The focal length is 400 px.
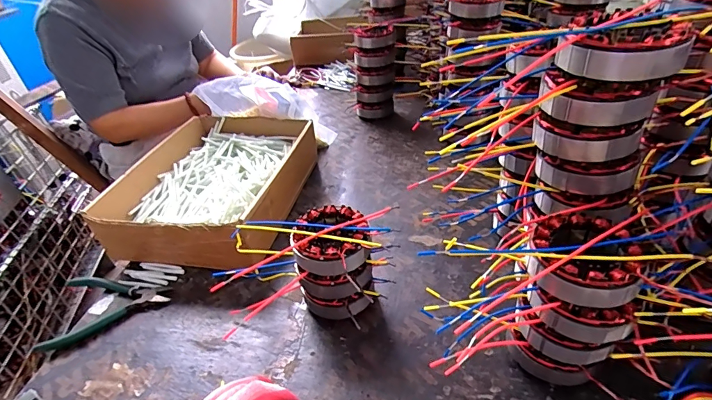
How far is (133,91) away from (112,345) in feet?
2.172

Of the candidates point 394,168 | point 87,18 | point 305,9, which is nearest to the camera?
point 394,168

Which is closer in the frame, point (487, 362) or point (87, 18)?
point (487, 362)

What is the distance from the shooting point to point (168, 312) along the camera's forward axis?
498 millimetres

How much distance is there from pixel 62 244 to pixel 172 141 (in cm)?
68.2

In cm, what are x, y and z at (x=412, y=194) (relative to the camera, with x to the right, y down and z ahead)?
(9.5, -1.0, 66.5)

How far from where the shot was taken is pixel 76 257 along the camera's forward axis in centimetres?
117.8

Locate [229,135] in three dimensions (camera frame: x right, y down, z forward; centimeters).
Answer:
(-24.3, -12.3, 75.9)

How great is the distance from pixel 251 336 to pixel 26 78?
183.0 centimetres

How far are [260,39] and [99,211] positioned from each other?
3.561 feet

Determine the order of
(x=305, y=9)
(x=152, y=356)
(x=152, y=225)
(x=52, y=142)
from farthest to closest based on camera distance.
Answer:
(x=305, y=9)
(x=52, y=142)
(x=152, y=225)
(x=152, y=356)

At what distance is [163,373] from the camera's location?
43.3cm

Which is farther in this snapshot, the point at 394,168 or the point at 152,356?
the point at 394,168

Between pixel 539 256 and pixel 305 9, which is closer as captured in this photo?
pixel 539 256

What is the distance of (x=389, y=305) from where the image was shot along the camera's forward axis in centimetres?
48.2

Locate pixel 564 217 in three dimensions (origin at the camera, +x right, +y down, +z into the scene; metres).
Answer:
(0.191, 0.016, 0.363)

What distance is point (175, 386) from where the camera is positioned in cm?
41.8

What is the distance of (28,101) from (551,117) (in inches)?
48.97

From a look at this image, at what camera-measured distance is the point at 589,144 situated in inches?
13.56

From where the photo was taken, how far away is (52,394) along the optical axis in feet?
1.420

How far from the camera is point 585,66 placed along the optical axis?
11.81 inches

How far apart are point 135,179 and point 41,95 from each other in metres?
0.708

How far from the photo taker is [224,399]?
0.331 meters
